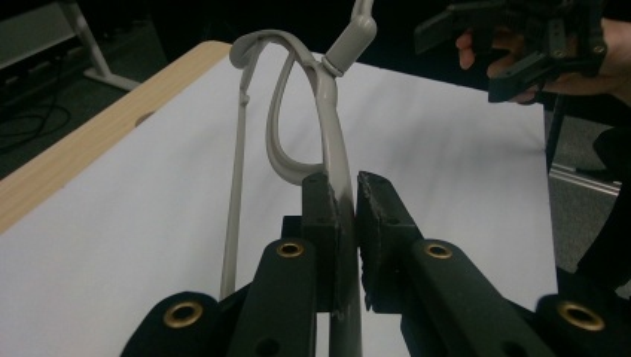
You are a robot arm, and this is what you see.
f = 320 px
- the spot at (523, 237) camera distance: 32.5 centimeters.
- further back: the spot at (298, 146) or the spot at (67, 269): The spot at (298, 146).
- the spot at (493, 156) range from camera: 40.3 centimeters.
